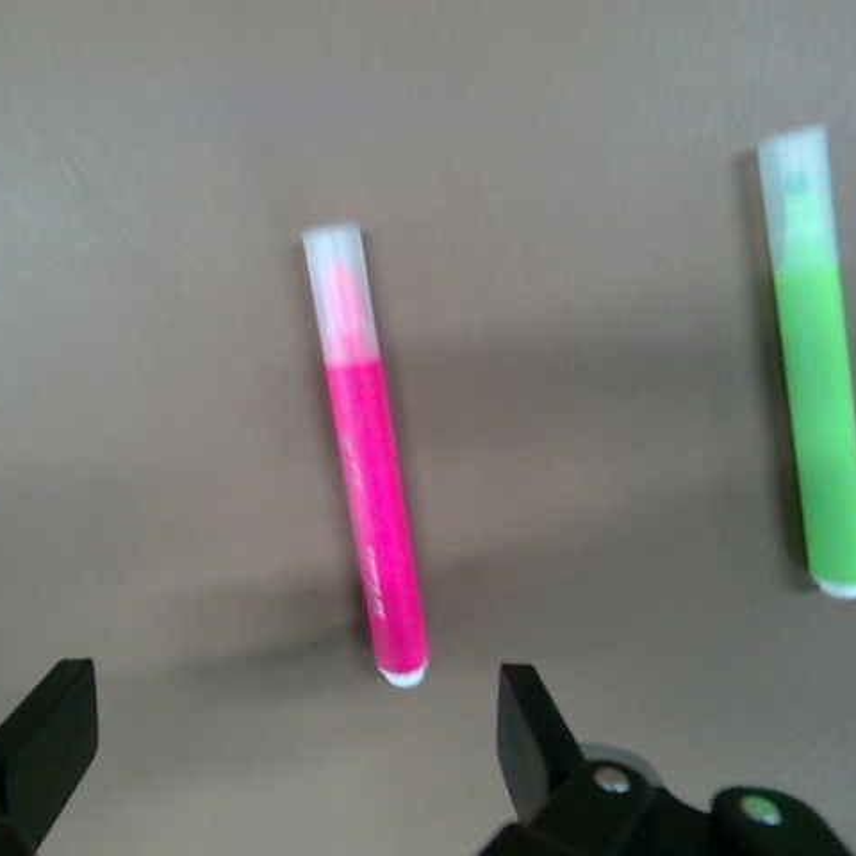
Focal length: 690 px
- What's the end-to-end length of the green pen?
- 13.4 centimeters
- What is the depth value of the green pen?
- 18.2 centimeters
